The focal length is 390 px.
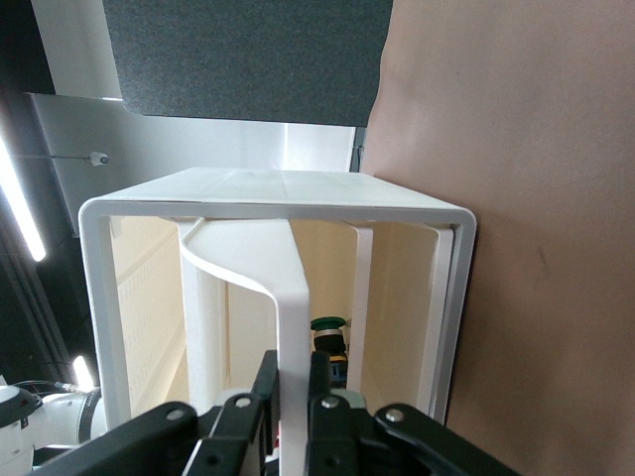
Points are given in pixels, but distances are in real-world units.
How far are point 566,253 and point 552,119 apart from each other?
0.079 metres

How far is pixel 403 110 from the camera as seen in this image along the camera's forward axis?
50.2cm

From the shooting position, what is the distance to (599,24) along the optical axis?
0.192 meters

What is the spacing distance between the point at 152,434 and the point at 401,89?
0.505m

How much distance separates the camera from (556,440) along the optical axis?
0.209 meters

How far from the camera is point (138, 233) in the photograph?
0.335 m

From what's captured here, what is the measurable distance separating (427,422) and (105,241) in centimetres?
25.9

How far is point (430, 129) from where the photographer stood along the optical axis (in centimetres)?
40.7

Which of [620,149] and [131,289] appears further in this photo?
[131,289]

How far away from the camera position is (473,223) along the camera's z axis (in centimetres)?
29.9

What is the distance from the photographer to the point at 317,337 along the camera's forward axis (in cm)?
37.2

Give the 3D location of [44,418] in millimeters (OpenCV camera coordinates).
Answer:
(-355, 227, 489)

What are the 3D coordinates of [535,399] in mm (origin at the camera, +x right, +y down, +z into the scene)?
(129, 94, 228)

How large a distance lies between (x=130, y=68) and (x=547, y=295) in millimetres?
2833

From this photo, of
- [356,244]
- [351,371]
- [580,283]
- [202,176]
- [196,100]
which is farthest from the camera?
[196,100]

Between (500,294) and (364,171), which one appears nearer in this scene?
(500,294)

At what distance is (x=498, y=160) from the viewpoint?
0.907 feet

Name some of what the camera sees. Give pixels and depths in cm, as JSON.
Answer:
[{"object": "button", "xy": [327, 335], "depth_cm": 37.2}, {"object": "white wall", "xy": [294, 297], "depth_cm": 14.2}]
